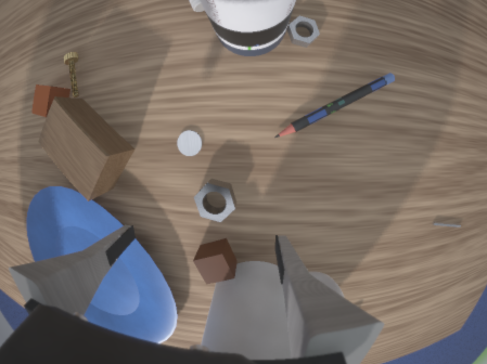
Give the straight-line distance between the nut at pixel 306,25 and the tool tip. Use a full sentence.
=> The straight-line distance between the gripper tips and the nut at pixel 306,25 is 15.8 cm.
I need the distance between the fingertips and the coin at pixel 189,143. Use a full sentence.
=> The distance separating the coin at pixel 189,143 from the fingertips is 6.8 cm.
How far would my fingertips travel in a straight line to get to the mug at pixel 258,327? Use a full sentence.
=> From the fingertips, the distance to the mug at pixel 258,327 comes to 6.2 cm.
How big is the sideways gap from the hand to point 370,135, and which way? Use a full sentence.
=> The left/right gap between the gripper fingers and point 370,135 measures 11.9 cm to the right.
What is the lateral distance, with direction, from the gripper tips to the cube at pixel 216,261? Use a full sentence.
=> The TCP must translate sideways to align with the cube at pixel 216,261, by 0.4 cm to the right.
Determine the axial distance between the fingertips and the block at pixel 84,146. Use a full sentence.
=> The fingertips would come level with the block at pixel 84,146 after a forward move of 1.1 cm.
